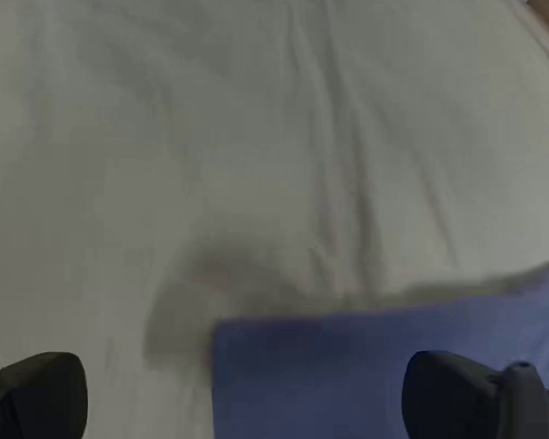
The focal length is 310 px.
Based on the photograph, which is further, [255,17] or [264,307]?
[255,17]

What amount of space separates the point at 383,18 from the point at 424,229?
0.221 metres

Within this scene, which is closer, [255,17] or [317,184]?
[317,184]

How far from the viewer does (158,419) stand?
0.104m

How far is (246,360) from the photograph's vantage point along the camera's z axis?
0.121 metres

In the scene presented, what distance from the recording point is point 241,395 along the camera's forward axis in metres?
0.115

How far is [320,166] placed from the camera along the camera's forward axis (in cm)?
16.5

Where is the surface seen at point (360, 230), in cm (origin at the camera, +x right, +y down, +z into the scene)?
(4.4, 0.5, 15.5)

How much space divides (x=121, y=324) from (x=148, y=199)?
6.0cm

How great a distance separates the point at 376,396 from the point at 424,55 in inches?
10.77

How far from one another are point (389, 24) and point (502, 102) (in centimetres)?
13.7

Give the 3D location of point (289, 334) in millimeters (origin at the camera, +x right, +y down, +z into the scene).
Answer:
(7, 50, 129)

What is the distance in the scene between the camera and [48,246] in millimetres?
120

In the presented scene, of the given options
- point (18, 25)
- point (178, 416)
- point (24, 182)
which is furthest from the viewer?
point (18, 25)

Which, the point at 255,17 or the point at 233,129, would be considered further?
the point at 255,17

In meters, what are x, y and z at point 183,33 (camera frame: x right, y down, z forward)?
(-0.063, -0.135, 0.191)

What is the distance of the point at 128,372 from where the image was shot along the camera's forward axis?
0.356 feet

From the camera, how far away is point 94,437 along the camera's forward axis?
94 mm

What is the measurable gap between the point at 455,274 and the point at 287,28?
0.686ft

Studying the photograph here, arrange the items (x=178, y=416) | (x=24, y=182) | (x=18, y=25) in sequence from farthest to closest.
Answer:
(x=18, y=25) → (x=24, y=182) → (x=178, y=416)

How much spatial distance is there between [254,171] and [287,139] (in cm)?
2.9

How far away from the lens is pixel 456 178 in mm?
186

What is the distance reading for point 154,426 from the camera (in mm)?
102
